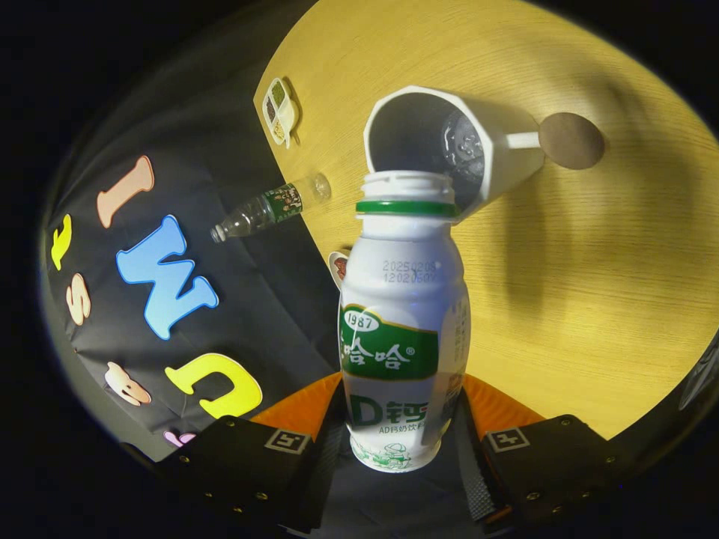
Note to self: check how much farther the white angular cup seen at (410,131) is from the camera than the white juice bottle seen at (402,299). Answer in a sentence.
The additional distance from the camera to the white angular cup seen at (410,131), beyond the white juice bottle seen at (402,299), is 1.9 inches.

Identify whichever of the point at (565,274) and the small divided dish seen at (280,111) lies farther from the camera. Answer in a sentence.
Seen from the camera, of the point at (565,274) and the small divided dish seen at (280,111) the further one is the small divided dish seen at (280,111).

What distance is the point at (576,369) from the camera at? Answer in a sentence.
The range from the camera to the point at (576,369) is 7.0 inches.

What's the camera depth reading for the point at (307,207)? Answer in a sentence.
From the lens, the point at (307,207) is about 16.4 inches away.

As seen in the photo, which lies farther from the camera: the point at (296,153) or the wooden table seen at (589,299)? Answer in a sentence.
Between the point at (296,153) and the wooden table seen at (589,299), the one lying at greater depth is the point at (296,153).

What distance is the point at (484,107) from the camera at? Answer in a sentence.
The range from the camera to the point at (484,107) is 2.6 inches.

